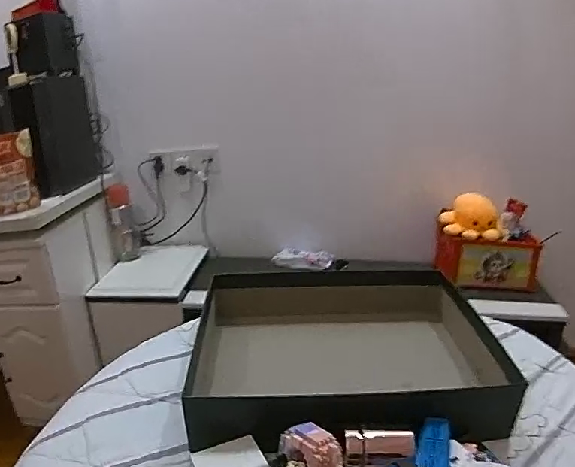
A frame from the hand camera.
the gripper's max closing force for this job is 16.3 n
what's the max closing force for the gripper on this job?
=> the max closing force is 16.3 n.
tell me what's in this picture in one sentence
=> a big empty dark box sits on a table with a white patterned cover, with small colorful items in front of it and an orange plush octopus on a red box near the wall behind.
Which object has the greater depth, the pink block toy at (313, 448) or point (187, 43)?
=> Point (187, 43).
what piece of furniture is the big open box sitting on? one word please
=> table
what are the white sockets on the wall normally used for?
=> powering electrical devices
